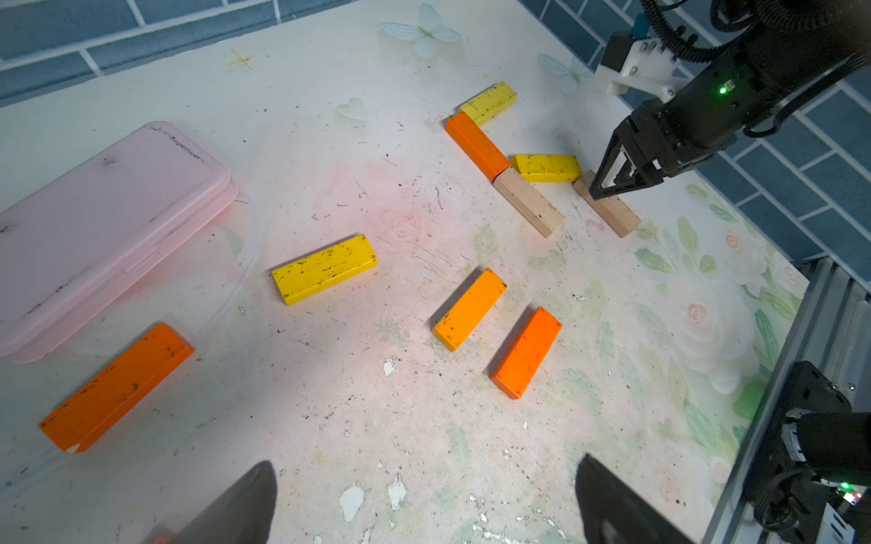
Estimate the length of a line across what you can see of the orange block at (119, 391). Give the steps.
True span ≈ 3.3 cm
Edges: (101, 371), (133, 407)
Span in the image = sqrt((133 - 101)^2 + (407 - 371)^2) = 48 px
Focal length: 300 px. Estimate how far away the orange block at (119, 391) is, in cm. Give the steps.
Distance from the camera = focal length * true span / span in the image = 300 * 3.3 / 48 = 20.6 cm
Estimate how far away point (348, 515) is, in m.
0.231
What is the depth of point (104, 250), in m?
0.227
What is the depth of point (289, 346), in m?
0.260
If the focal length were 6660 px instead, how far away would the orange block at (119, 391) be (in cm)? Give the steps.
Distance from the camera = focal length * true span / span in the image = 6660 * 3.3 / 48 = 457.9 cm
